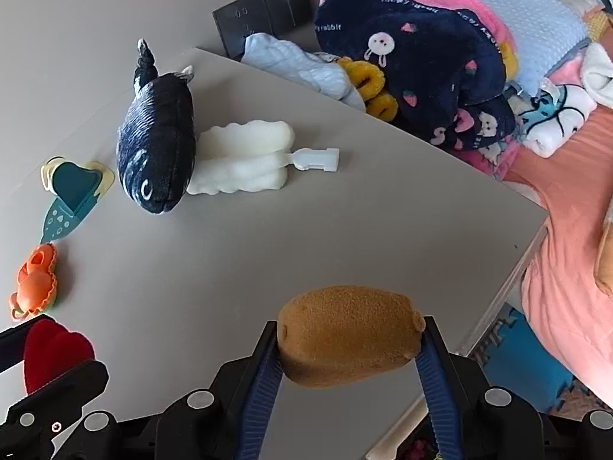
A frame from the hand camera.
For a grab at the centre of this view, which way would the grab be too far relative to the heart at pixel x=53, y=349, left or right?
a. left
b. right
b
Moving the heart the greatest distance sideways to touch a side border, which border, right or left, would it touch?
a. left
b. right
b
Which side edge of the image, right or left, would the plush fish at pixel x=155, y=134 reach first if pushed sideways along the shortest route out?
a. left
b. right
a
If someone said the plush fish is to the right of the yellow plush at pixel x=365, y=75 in this photo, would they be wrong?
a. no
b. yes
b
Trimming the image upward from its lower edge, which of the yellow plush or the heart is the first to be trimmed off?
a. the yellow plush
b. the heart
b
For a time-of-flight sensor at the lens, would the yellow plush or the heart return its echo later? Pick the heart or the yellow plush.
a. the yellow plush
b. the heart
a
